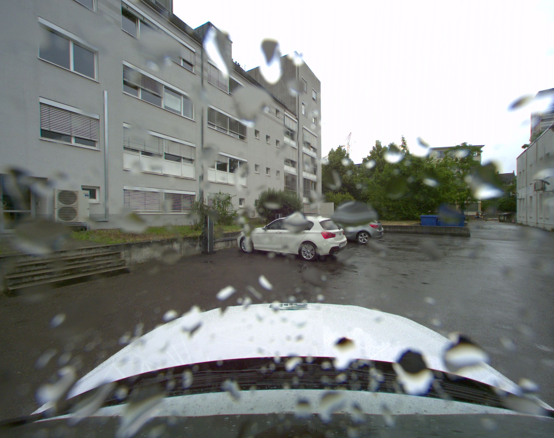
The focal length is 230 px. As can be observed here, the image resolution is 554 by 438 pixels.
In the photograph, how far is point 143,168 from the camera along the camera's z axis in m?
12.7

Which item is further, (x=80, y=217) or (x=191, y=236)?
(x=80, y=217)

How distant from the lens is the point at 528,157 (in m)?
25.6

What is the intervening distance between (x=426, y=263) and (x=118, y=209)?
13227 mm

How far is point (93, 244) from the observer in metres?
6.60

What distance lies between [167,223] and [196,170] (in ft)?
12.8

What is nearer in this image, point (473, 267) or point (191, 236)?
point (473, 267)

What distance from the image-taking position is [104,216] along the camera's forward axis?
11.1 metres

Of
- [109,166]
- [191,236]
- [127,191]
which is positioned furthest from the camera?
[127,191]

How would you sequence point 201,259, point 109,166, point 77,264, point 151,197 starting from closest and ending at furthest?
point 77,264, point 201,259, point 109,166, point 151,197

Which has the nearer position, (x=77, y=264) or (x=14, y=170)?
(x=77, y=264)

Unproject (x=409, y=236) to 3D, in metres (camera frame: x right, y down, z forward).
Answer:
(8.40, 1.06, 14.34)

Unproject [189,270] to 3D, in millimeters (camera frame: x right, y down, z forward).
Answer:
(-2385, 1382, 6517)

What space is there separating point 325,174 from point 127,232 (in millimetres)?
35713

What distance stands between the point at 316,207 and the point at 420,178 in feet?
43.8

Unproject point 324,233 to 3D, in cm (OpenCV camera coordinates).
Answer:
(152, 43, 732)

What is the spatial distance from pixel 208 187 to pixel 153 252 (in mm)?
9384

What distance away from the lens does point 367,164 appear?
3964cm

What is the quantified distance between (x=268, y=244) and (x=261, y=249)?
398 millimetres

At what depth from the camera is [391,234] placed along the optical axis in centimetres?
1514

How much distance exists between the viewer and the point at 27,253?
17.3 feet

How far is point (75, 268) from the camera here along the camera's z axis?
5.46 m

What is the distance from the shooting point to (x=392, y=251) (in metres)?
9.19
